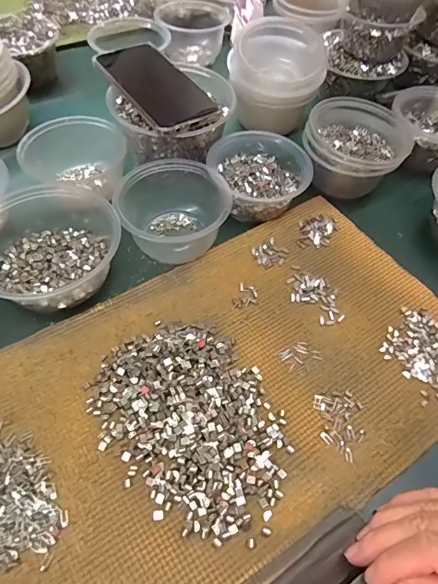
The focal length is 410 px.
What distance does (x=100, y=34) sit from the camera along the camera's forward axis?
1.930ft

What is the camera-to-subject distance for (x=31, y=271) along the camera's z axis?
394 millimetres

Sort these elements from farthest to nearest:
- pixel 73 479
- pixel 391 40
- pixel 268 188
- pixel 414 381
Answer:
pixel 391 40 → pixel 268 188 → pixel 414 381 → pixel 73 479

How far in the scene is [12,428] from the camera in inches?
12.68

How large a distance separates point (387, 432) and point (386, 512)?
0.066 metres

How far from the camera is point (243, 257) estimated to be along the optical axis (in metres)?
0.434

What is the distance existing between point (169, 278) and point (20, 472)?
208 millimetres

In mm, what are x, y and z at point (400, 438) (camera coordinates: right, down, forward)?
(147, 118, 332)

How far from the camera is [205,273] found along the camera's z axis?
42.0cm

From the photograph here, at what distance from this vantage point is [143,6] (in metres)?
0.720

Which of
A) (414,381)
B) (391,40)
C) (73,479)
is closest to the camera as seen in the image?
(73,479)

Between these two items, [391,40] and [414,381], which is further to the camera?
[391,40]

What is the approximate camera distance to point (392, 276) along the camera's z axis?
42.5cm

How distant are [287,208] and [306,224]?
0.031m

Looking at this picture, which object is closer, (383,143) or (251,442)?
(251,442)

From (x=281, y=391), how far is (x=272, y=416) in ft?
0.081

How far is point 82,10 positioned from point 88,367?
0.663 meters

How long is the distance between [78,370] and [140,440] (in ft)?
0.280

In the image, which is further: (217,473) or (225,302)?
(225,302)

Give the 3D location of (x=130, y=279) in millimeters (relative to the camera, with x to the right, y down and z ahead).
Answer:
(-91, -13, 423)

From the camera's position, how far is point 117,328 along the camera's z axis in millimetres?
382

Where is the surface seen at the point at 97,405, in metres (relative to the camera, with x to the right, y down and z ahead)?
(-0.099, 0.092, 0.333)

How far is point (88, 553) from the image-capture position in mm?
277
